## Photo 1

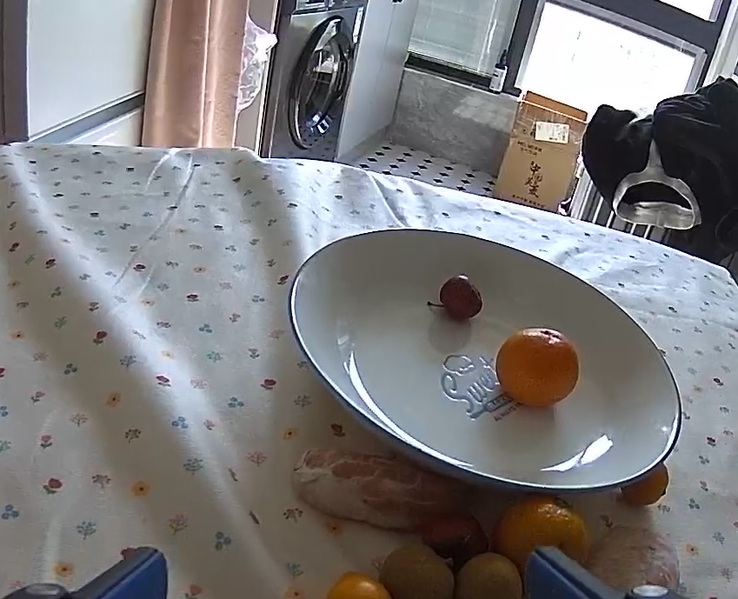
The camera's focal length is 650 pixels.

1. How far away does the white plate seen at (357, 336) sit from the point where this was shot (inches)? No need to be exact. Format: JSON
{"answer_in": 13}
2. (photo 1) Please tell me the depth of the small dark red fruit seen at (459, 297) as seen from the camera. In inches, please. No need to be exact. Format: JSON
{"answer_in": 14}
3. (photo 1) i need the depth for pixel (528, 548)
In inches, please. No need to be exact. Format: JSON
{"answer_in": 9}
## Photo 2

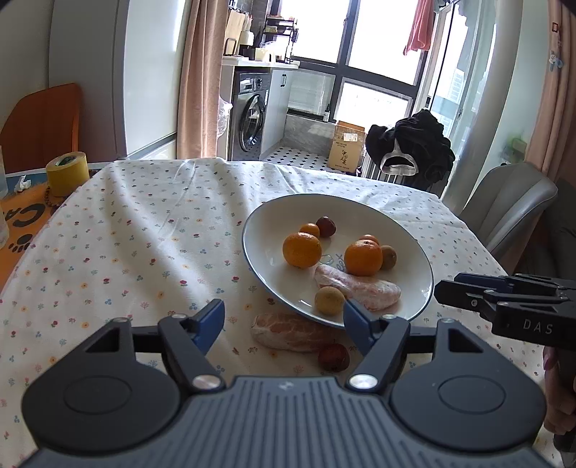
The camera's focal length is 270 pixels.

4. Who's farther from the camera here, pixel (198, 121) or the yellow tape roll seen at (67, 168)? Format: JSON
{"answer": "pixel (198, 121)"}
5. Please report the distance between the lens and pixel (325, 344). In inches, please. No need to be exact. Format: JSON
{"answer_in": 8}
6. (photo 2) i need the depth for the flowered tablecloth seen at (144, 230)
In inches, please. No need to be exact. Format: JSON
{"answer_in": 11}
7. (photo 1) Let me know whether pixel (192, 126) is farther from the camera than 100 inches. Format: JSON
{"answer": false}
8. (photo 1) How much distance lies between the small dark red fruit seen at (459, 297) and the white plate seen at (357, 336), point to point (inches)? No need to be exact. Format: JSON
{"answer_in": 3}
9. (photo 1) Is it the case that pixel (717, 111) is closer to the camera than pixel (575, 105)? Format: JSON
{"answer": true}
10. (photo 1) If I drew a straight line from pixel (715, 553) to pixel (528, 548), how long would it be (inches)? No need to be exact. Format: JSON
{"answer_in": 5}
